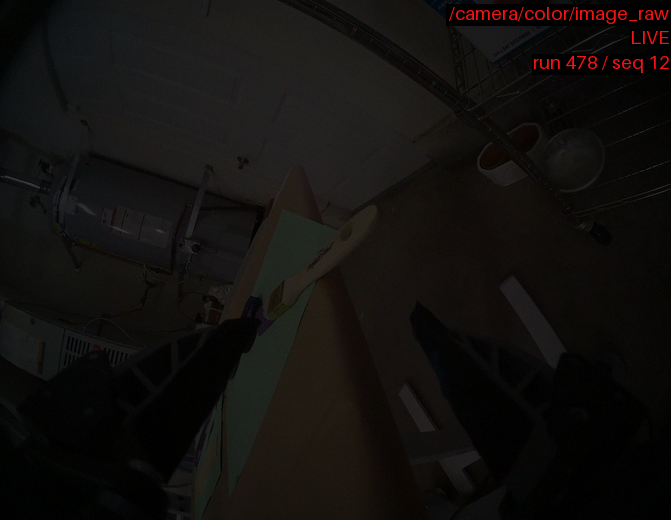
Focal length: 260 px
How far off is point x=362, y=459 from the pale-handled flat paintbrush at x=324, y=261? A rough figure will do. about 103 mm
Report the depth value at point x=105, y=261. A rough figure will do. about 1798 mm
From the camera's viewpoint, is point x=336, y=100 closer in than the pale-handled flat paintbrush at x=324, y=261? nope
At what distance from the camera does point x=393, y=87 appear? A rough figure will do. about 865 mm
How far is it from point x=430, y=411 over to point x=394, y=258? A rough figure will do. about 722 mm
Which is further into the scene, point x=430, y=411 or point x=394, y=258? point x=394, y=258
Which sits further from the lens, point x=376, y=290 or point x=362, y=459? point x=376, y=290
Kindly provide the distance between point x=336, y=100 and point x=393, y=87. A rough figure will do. about 240 mm
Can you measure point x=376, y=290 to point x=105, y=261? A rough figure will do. about 2116 mm
